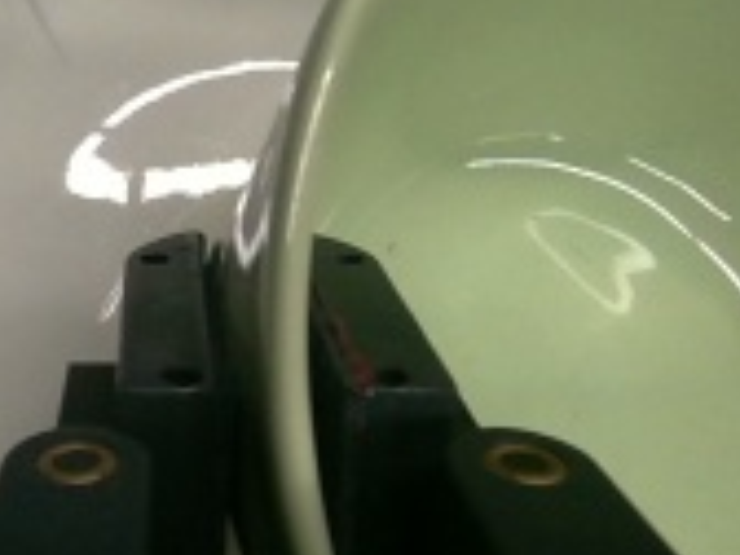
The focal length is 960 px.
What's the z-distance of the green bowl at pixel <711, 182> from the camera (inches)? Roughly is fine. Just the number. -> 6
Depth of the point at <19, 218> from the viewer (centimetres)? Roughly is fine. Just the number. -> 12
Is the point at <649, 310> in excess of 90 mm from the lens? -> Yes
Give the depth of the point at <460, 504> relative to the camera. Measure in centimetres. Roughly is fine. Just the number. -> 7
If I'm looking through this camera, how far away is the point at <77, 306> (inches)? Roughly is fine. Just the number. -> 5
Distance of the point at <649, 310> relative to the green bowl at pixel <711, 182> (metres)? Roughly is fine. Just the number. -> 0.02
